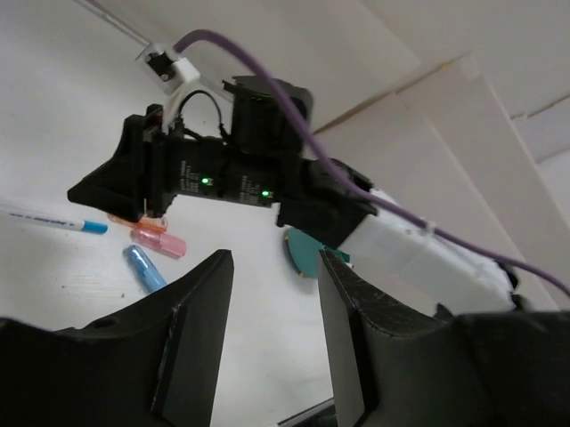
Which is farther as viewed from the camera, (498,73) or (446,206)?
(498,73)

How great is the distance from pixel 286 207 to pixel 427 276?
157 millimetres

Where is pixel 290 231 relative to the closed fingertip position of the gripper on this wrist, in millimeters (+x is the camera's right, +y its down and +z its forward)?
(13, 14, 647)

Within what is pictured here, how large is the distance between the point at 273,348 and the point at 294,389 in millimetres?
85

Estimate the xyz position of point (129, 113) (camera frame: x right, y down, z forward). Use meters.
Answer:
(-0.257, -0.172, 0.564)

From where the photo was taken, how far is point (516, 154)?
84.8cm

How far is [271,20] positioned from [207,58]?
168 mm

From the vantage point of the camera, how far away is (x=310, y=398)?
0.660 meters

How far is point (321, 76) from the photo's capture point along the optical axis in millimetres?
884

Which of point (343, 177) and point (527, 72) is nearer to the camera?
point (343, 177)

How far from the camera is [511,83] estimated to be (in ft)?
3.482

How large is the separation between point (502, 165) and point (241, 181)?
0.790 m

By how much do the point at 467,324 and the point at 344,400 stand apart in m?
0.064

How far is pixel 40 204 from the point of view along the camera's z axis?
396 millimetres

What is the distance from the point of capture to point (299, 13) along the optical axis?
69.8cm

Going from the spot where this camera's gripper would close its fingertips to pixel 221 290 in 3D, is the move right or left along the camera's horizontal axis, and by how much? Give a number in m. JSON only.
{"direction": "left", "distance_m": 0.019}

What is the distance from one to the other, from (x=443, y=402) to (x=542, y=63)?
1.275 metres

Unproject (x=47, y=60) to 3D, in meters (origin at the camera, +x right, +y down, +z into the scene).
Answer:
(-0.332, -0.220, 0.478)

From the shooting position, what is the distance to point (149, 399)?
0.220 ft

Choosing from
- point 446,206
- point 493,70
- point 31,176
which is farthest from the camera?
point 493,70

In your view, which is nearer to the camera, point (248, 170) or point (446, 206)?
point (248, 170)

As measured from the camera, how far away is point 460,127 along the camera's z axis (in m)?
0.919

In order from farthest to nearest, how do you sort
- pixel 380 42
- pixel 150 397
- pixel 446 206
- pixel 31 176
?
pixel 446 206
pixel 380 42
pixel 31 176
pixel 150 397

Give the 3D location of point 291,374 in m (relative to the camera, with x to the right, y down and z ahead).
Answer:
(0.008, 0.290, 0.643)

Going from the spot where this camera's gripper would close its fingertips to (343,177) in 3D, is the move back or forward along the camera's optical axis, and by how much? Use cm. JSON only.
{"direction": "forward", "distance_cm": 16.4}

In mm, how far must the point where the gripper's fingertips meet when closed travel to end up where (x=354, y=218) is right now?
177

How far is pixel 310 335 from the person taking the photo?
744mm
